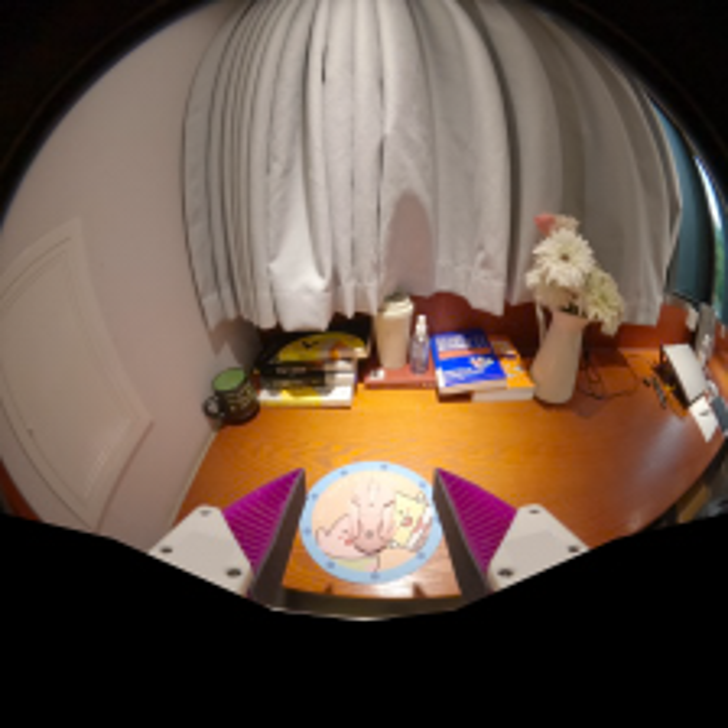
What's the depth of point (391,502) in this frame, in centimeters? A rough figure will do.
37 centimeters, roughly.

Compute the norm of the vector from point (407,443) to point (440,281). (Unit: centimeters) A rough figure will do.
Approximately 37 centimeters.

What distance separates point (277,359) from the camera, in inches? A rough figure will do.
I'd say 25 inches.

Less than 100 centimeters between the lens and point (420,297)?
yep

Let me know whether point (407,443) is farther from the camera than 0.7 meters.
nope

